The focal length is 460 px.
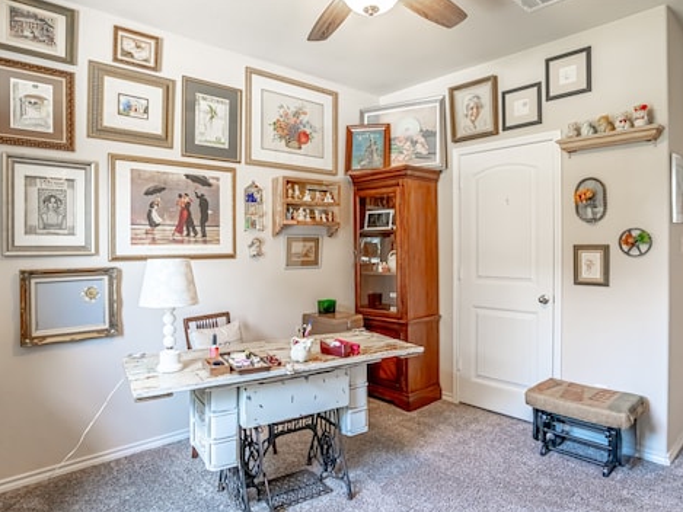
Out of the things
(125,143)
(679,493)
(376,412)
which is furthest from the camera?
(376,412)

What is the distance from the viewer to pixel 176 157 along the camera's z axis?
315cm

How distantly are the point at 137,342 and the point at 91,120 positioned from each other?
4.65 feet

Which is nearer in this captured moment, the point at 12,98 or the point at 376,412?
the point at 12,98

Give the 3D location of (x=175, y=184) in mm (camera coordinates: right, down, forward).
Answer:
(-1132, -491, 3134)

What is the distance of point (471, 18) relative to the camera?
2.92 m

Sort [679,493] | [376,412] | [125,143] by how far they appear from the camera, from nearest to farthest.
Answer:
1. [679,493]
2. [125,143]
3. [376,412]

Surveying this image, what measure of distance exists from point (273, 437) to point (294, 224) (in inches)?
65.0

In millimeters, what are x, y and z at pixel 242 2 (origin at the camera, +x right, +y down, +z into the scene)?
(-585, -1502, 2715)

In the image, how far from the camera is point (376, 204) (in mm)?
4088

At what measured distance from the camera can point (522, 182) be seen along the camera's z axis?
349 centimetres

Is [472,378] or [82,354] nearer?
[82,354]

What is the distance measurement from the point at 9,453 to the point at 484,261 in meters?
3.41

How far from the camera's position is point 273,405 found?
7.35 feet

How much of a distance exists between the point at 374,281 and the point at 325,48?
1983mm

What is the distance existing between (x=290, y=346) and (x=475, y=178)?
218cm

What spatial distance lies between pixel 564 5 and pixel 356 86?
1849 millimetres

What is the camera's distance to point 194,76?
10.5 feet

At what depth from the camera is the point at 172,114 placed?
10.2 ft

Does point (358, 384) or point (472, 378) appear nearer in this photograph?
point (358, 384)

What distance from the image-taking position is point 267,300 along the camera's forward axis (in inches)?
143

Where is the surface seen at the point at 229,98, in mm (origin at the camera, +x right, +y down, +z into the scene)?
(-825, -1163, 3381)

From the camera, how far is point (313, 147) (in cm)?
391
